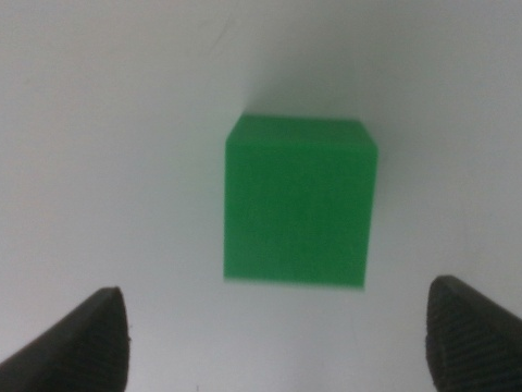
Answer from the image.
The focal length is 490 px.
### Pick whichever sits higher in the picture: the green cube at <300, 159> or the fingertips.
The green cube at <300, 159>.

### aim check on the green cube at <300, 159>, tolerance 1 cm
No.

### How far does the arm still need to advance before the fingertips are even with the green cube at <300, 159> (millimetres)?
45 mm.

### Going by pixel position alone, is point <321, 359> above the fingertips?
No.

